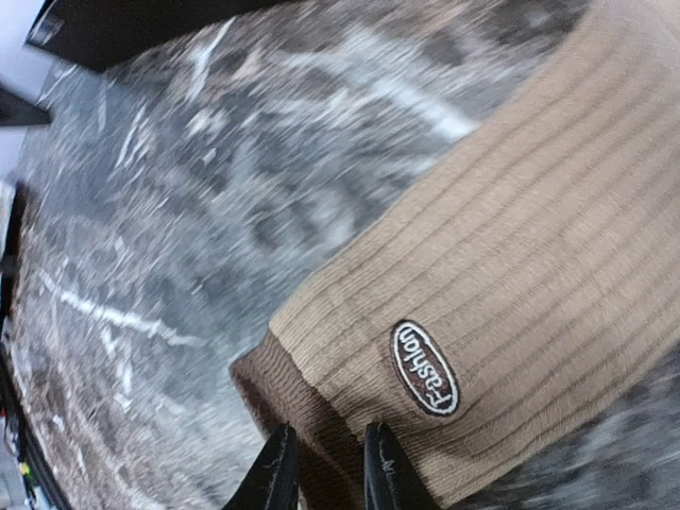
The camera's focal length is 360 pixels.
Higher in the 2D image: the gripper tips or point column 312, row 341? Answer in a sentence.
In the 2D image, point column 312, row 341 appears higher than the gripper tips.

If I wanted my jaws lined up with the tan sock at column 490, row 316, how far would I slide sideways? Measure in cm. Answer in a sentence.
Lining my fingers up with the tan sock at column 490, row 316 takes a sideways move of 4 cm right.

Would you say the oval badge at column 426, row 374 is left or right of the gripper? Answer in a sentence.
To center on the oval badge at column 426, row 374, the arm must translate right.

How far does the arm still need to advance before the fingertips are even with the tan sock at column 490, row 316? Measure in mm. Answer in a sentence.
Measured along the approach axis, the fingertips are short of the tan sock at column 490, row 316 by 5 mm.

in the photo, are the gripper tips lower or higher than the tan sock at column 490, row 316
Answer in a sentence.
The gripper tips are lower in the photo.

